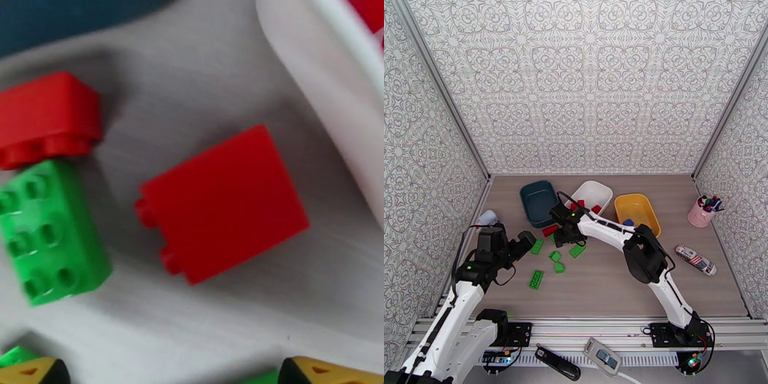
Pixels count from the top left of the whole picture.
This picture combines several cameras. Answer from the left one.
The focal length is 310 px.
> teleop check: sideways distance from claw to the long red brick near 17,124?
left by 52 mm
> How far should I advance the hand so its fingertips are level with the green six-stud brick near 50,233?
29 mm
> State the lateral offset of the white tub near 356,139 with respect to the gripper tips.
right by 46 mm
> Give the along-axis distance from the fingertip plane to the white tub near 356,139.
17 mm
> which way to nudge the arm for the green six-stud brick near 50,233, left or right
left
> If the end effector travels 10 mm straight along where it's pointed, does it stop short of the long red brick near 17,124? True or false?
true
